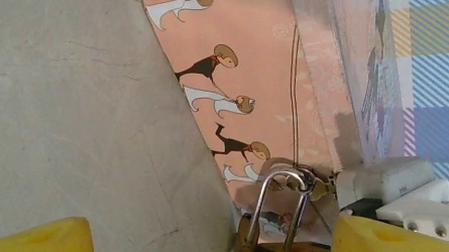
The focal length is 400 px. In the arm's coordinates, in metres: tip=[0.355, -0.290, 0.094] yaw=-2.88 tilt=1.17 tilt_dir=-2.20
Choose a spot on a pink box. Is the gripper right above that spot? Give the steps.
Pink box: at (264, 47)
Spot straight below the gripper: (14, 216)
Offset right in the picture ≈ 0.067 m
Offset up in the picture ≈ 0.064 m
Picture right, in the arm's axes = (cos(yaw), sin(yaw)) = (cos(-2.88), sin(-2.88)) = (-0.966, -0.259)
Picture up, in the arm's axes = (-sin(yaw), cos(yaw)) = (0.259, -0.966)
Move = offset right × picture right + offset up × picture up = 0.067 × (-0.966, -0.259) + 0.064 × (0.259, -0.966) = (-0.048, -0.079) m
Target = tip + move = (0.355, -0.290) + (-0.048, -0.079) = (0.307, -0.369) m
Distance to move = √((-0.048)² + (-0.079)²) = 0.092 m
Lined up (within 0.02 m)? 0.092 ≥ 0.02, so no
